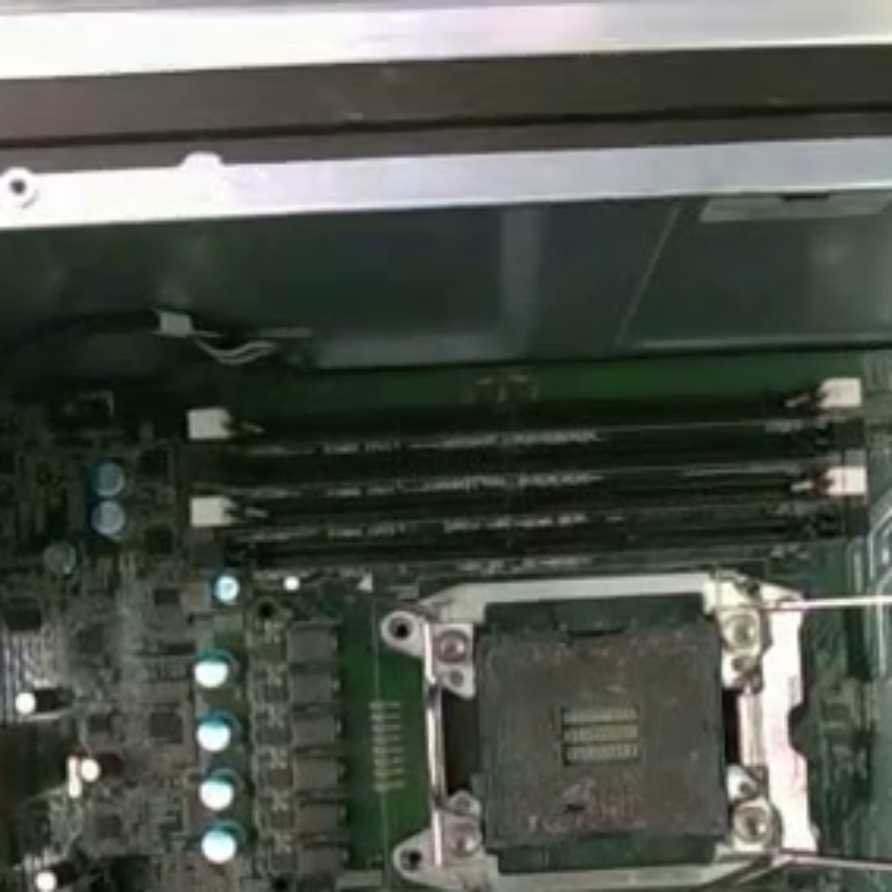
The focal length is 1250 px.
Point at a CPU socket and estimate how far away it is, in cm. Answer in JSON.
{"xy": [613, 748], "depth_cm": 30.4}
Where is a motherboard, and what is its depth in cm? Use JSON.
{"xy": [360, 654], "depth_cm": 30.5}
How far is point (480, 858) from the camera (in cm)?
30.1
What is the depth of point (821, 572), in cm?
30.9
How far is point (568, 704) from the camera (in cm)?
30.3
